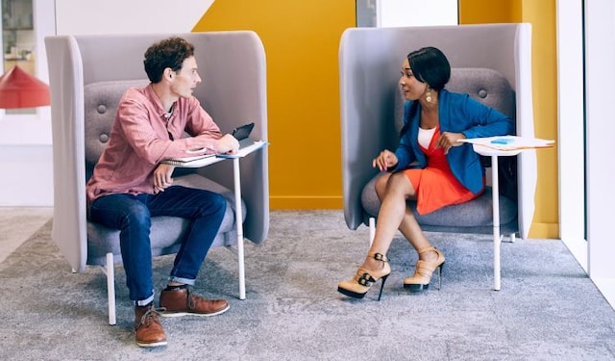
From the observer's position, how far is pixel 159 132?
3.38 meters

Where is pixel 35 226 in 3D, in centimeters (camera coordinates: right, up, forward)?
(-142, -24, 498)

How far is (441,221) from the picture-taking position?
11.9 ft

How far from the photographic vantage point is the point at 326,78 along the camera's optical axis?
5.23m

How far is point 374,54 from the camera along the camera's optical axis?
156 inches

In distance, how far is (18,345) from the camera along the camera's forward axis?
3.11 m

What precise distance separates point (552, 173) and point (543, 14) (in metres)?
0.73

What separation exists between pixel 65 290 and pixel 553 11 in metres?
2.46

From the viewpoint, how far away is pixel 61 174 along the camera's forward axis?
3443 millimetres

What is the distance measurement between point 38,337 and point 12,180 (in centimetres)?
255

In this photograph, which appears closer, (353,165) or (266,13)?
(353,165)

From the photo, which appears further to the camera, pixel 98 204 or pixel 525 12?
pixel 525 12

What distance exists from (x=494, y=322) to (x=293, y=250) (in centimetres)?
131

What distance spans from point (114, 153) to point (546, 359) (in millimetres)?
1626

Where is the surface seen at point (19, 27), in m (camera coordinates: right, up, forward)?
(-1.63, 0.86, 5.39)

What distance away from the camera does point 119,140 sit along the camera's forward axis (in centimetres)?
338

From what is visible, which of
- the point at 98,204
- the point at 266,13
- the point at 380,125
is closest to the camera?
the point at 98,204

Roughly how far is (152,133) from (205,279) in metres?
0.83

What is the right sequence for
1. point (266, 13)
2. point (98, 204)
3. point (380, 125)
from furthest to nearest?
point (266, 13), point (380, 125), point (98, 204)

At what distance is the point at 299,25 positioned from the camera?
5.20m

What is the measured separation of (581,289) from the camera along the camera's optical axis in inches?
142

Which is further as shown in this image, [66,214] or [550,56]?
[550,56]

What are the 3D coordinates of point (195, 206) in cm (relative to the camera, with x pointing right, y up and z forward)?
(-40, -9, 338)
